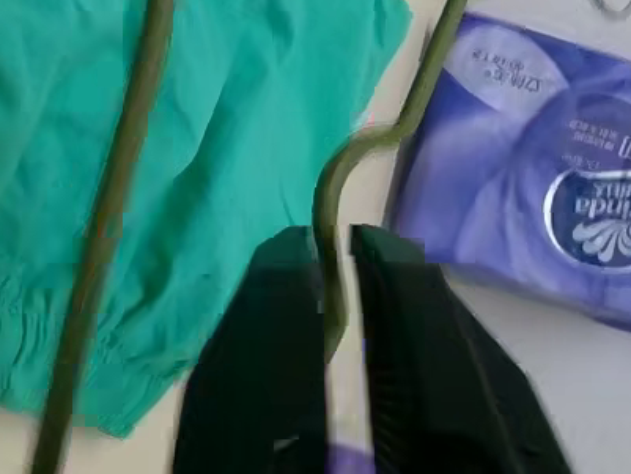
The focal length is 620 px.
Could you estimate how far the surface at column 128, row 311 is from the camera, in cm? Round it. Roughly 20 cm
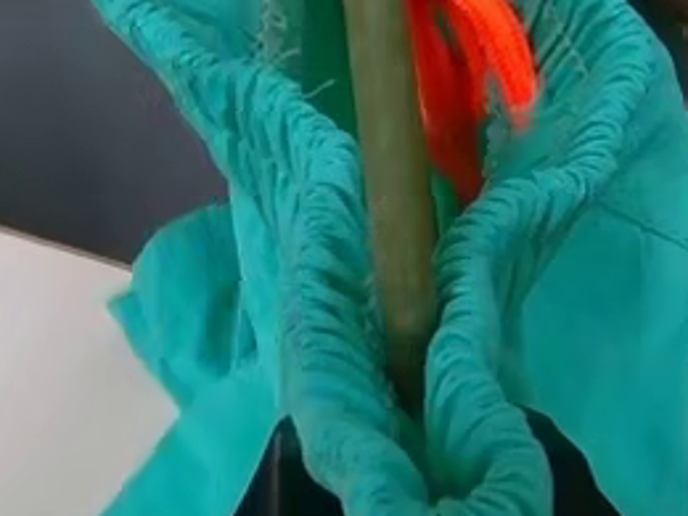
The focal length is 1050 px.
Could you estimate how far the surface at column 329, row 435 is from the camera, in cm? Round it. Roughly 7 cm
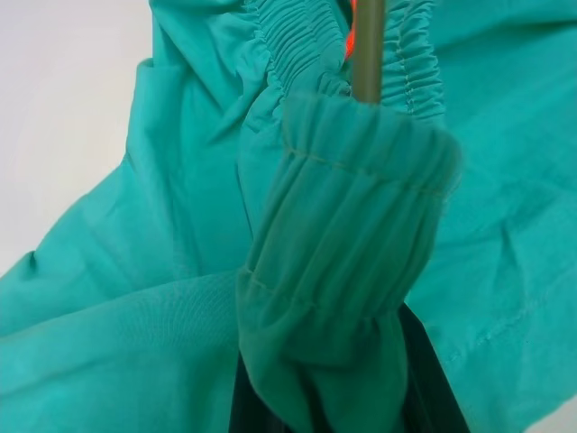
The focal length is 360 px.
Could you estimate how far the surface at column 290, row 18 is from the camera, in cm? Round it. Roughly 13 cm
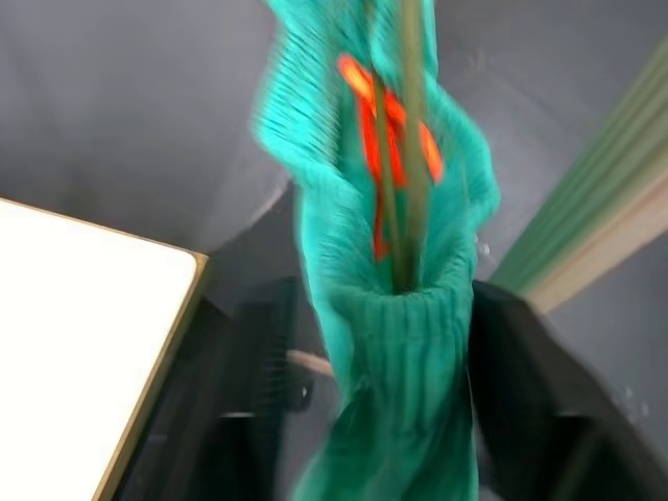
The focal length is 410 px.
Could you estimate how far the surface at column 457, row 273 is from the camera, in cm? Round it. Roughly 8 cm
